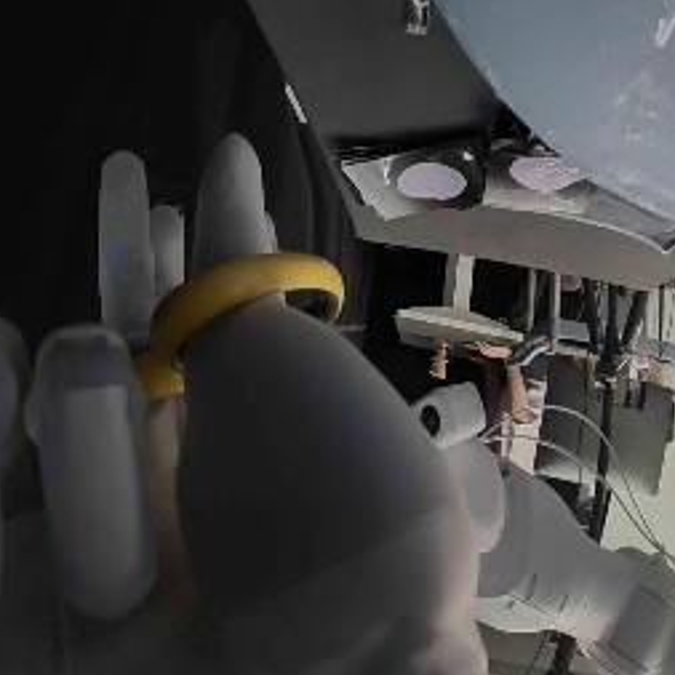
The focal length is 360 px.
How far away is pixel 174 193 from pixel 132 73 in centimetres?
20.2

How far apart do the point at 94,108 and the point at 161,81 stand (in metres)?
0.159

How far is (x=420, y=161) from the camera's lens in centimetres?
38.6

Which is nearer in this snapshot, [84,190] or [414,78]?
[414,78]

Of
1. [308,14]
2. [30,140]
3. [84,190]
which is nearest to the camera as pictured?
[308,14]

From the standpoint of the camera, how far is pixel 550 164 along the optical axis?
342mm

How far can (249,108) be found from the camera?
0.804 metres

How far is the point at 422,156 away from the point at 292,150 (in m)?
0.801

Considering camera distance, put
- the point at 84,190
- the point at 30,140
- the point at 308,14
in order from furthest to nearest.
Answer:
the point at 84,190 > the point at 30,140 > the point at 308,14

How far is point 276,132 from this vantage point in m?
0.960

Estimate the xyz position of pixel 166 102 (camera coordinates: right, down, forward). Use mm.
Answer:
(-294, -340, 535)

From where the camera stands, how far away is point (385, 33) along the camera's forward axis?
247mm

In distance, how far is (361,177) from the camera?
42.8 centimetres

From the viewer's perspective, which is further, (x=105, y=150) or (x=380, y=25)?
(x=105, y=150)

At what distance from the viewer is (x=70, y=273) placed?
0.415m

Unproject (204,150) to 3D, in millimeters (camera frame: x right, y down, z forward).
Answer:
(-267, -312, 664)

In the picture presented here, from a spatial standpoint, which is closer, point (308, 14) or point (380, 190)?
point (308, 14)

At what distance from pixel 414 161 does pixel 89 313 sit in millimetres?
489

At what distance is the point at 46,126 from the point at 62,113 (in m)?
0.031

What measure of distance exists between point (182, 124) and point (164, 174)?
96 millimetres

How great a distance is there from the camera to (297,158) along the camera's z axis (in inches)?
44.27

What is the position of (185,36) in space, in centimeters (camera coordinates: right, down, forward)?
(-27.0, -46.6, 54.4)

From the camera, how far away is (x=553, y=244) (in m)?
0.542
